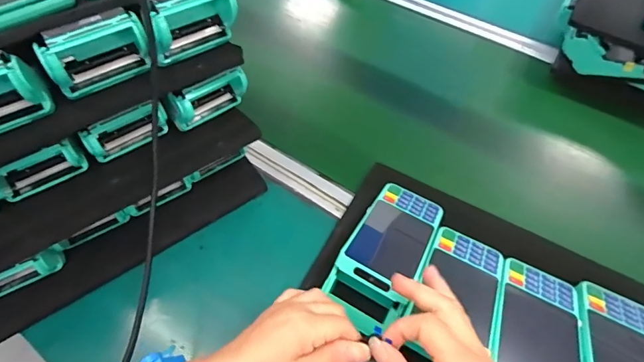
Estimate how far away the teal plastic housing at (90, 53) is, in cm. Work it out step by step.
Endpoints: (43, 68), (145, 32)
Physical size ~ 8.8 cm
Size in the image = sqrt((145 - 43)**2 + (68 - 32)**2) = 108 px
Focal length ~ 400 px
Distance from the camera = focal length * physical size / size in the image = 400 * 8.8 / 108 = 32.6 cm
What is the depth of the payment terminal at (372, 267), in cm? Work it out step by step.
Endpoints: (423, 197), (357, 329)
Physical size ~ 15.8 cm
Size in the image = sqrt((423 - 357)**2 + (329 - 197)**2) = 148 px
Distance from the camera = focal length * physical size / size in the image = 400 * 15.8 / 148 = 42.7 cm
